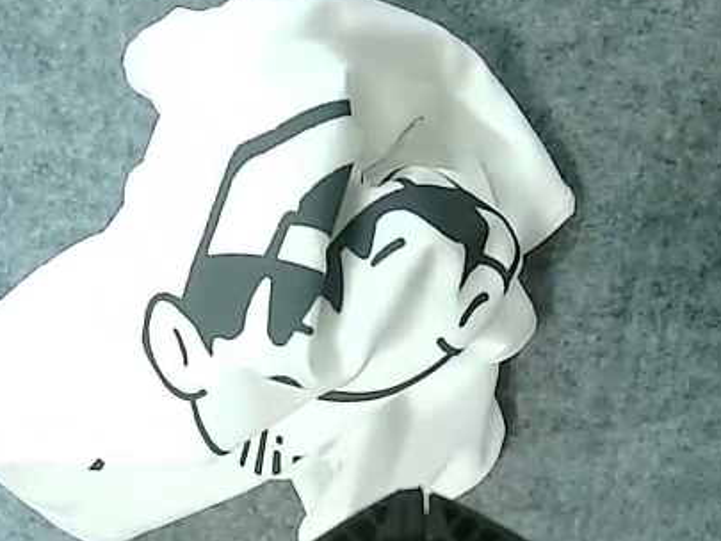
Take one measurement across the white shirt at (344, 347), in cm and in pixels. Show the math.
Physical size ≈ 13.0 cm
Edges: (125, 185), (495, 458)
Size in pixels = √((495 - 125)² + (458 - 185)²) = 460 px
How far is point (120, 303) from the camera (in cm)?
20.7
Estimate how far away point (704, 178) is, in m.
0.245
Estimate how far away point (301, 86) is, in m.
0.179
